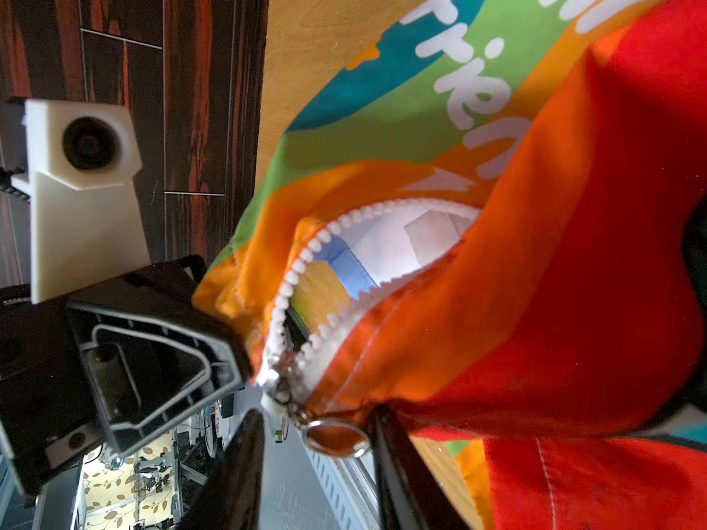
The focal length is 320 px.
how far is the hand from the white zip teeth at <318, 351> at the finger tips Something like 24mm.
